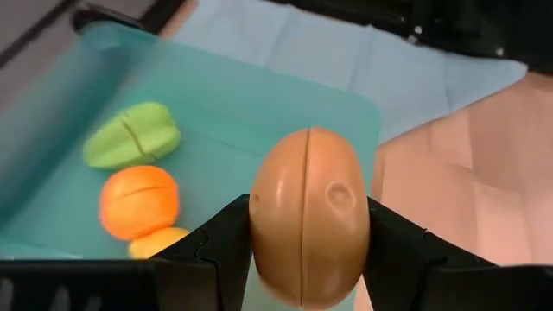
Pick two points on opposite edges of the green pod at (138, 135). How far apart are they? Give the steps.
Physical size ≈ 7.4 cm
Opposite edges: (86, 162), (172, 119)
Apparent size = √((172 - 86)² + (162 - 119)²) = 96 px
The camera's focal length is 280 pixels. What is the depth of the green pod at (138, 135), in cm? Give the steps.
Depth = focal length · physical size / apparent size = 280 · 7.4 / 96 = 21.6 cm
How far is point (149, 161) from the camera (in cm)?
23.4
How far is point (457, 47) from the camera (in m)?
0.355
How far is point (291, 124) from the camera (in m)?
0.274
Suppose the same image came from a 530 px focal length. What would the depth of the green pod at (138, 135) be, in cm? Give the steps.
Depth = focal length · physical size / apparent size = 530 · 7.4 / 96 = 40.9 cm
